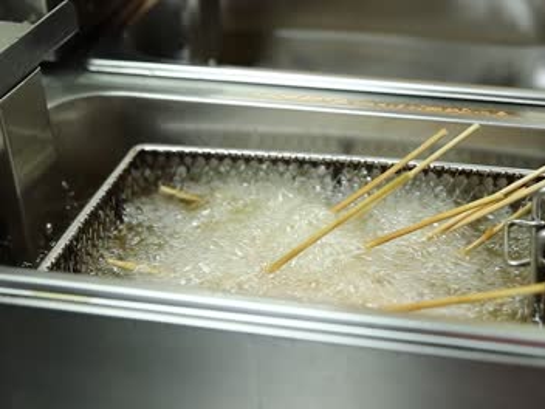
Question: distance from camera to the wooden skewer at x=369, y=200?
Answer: Estimated at 67.9 centimetres.

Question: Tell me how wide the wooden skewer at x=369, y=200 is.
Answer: About 0.5 centimetres across.

